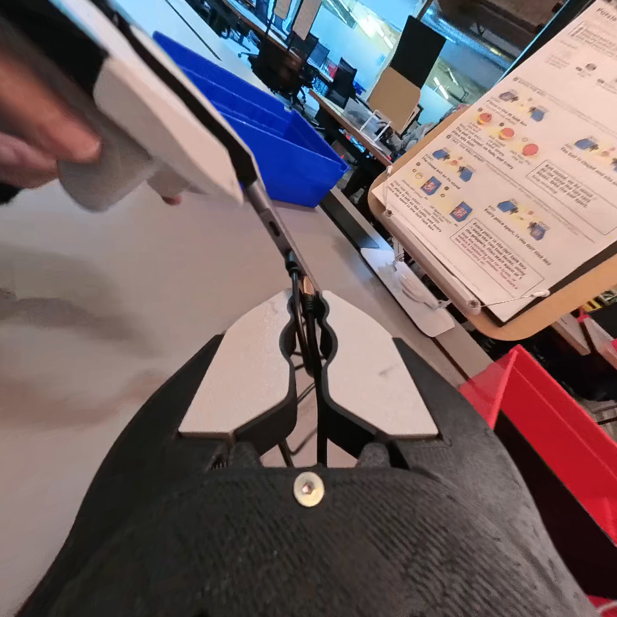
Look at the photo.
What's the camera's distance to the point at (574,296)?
344 mm
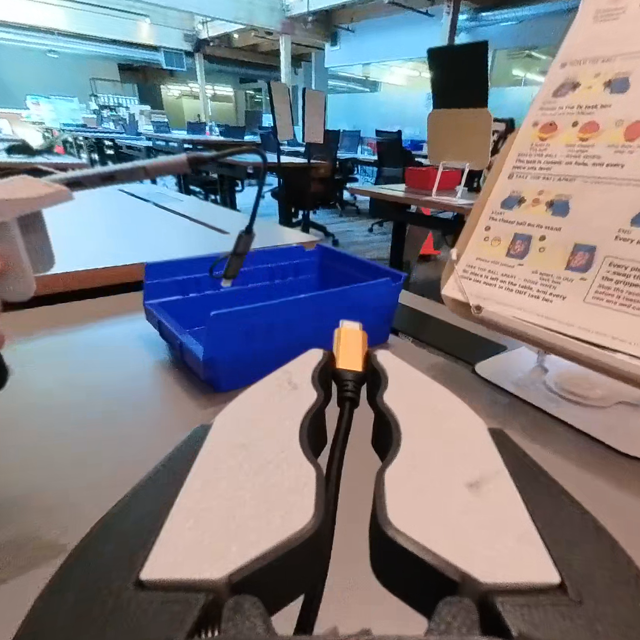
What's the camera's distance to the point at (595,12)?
475 mm
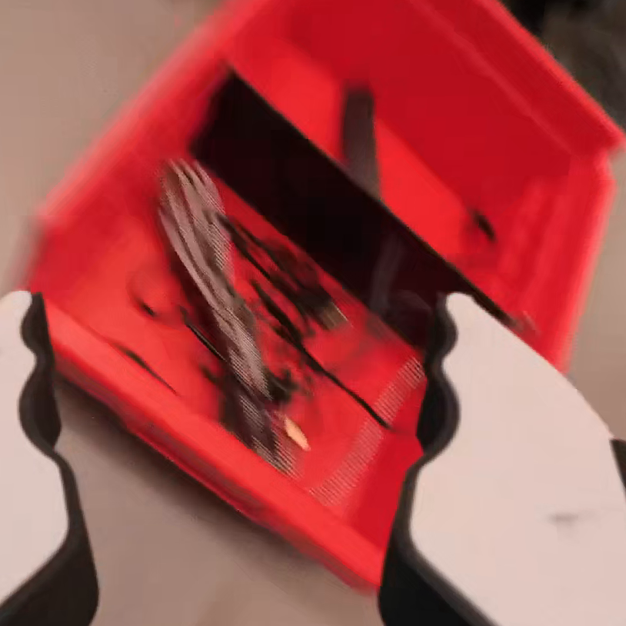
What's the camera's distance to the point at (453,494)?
81 mm
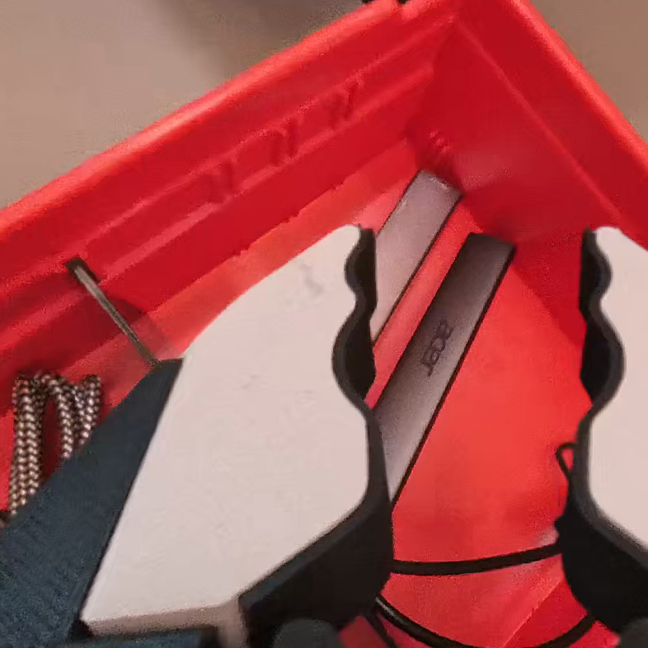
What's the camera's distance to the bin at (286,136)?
207 mm
